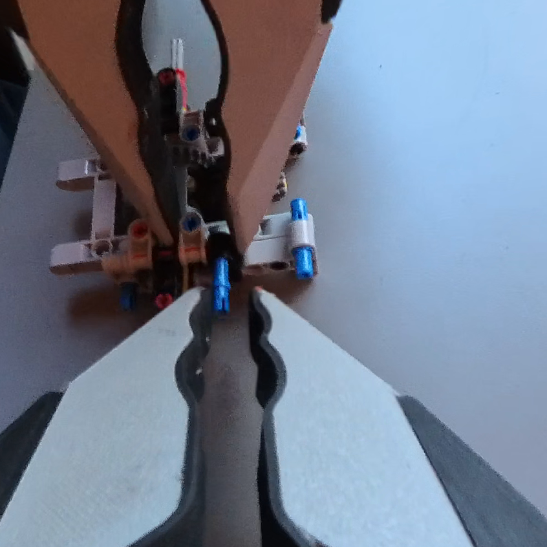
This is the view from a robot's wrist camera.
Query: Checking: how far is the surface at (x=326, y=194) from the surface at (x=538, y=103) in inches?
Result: 2.8 in
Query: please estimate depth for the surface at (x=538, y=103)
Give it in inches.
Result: 7.2 in
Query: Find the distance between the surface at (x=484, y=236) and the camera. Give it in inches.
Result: 6.6 in
